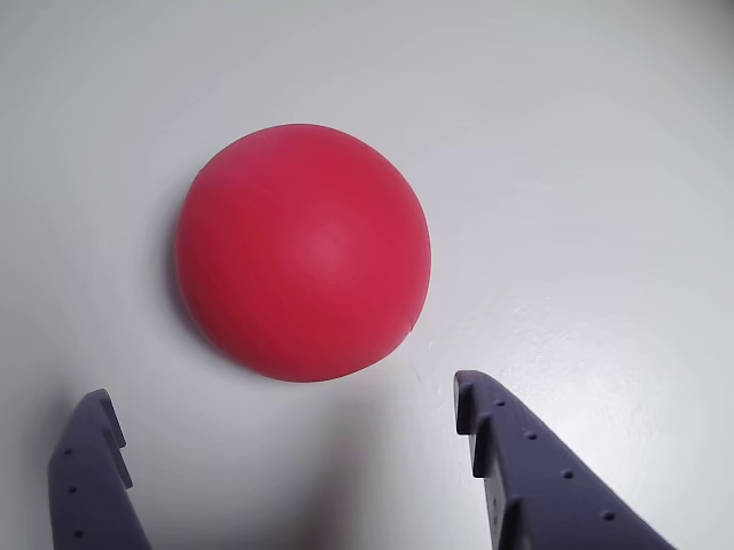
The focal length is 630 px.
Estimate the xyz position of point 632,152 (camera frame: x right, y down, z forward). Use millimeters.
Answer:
(78, -42, 209)

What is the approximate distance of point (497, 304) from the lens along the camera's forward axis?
0.623ft

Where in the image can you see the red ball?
[304, 253]

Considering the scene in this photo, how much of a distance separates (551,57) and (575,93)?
0.061 ft

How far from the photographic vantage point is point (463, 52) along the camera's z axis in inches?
8.82

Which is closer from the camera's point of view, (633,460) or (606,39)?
(633,460)

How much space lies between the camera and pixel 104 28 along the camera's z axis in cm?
22.9

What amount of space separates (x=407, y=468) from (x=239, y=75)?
0.499 feet

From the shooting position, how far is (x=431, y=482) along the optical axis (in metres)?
0.17

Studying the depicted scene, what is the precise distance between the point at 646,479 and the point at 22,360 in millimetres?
211

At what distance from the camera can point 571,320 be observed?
188 mm

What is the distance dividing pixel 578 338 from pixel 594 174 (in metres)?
0.06

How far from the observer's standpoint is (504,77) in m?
0.22

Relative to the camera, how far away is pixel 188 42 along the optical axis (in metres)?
0.23

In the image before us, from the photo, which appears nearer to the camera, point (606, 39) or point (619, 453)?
point (619, 453)

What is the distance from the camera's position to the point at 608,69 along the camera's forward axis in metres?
0.22

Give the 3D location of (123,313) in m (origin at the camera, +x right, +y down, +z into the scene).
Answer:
(-0.094, 0.014, 0.186)
